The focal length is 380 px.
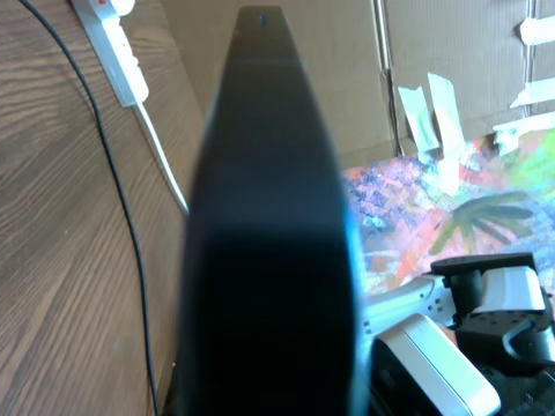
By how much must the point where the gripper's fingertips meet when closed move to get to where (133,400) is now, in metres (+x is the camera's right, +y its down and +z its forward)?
(-0.135, 0.154, 0.262)

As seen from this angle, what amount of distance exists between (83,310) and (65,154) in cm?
14.5

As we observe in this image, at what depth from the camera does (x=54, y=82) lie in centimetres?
35.0

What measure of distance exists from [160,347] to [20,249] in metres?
0.219

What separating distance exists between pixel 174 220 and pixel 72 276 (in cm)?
25.3

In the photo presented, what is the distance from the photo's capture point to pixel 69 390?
82 mm

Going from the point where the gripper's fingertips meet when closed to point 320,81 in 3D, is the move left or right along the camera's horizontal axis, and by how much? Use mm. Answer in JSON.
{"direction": "right", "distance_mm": 104}

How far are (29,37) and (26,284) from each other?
8.90 inches

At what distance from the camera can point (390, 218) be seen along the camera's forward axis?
105.9 cm

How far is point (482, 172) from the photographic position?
3.313 ft

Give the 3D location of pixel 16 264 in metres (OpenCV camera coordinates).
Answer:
(-0.187, 0.040, 0.260)

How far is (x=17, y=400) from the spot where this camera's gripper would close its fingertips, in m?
0.051

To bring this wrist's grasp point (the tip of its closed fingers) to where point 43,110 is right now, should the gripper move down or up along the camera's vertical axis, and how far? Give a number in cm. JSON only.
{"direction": "up", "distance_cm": 12.2}

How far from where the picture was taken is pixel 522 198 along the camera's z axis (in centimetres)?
105.5

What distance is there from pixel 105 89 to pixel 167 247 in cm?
21.7

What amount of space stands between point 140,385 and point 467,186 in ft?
3.118

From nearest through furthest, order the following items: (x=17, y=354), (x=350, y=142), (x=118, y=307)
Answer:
(x=17, y=354) < (x=118, y=307) < (x=350, y=142)

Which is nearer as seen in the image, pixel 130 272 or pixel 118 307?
pixel 118 307

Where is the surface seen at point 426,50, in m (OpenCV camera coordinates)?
(0.331, -0.353, 0.849)

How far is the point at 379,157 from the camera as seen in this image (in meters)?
0.969

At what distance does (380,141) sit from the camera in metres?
0.946

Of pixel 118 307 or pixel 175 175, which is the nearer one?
pixel 118 307

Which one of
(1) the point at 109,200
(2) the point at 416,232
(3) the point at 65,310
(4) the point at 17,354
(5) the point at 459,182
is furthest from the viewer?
(2) the point at 416,232

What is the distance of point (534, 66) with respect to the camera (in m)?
0.880

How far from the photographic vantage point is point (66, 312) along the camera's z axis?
0.296 m

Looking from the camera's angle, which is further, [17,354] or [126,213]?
[126,213]

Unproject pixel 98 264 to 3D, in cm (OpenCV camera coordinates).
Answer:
(-17.2, 5.4, 35.4)
